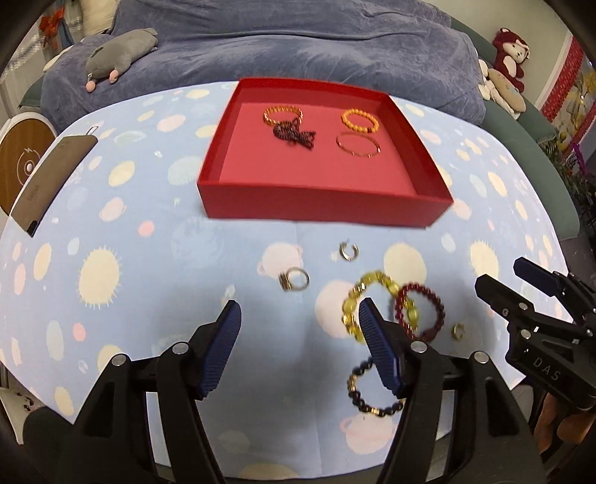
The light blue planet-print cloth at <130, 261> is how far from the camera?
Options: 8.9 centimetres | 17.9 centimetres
17.9 centimetres
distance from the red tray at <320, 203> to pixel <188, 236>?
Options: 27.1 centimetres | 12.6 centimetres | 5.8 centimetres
12.6 centimetres
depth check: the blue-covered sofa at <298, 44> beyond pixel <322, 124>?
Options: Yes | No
Yes
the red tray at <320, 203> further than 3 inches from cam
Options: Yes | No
Yes
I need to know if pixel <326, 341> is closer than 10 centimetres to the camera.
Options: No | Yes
No
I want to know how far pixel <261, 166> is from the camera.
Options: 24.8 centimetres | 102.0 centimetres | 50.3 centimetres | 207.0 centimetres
24.8 centimetres
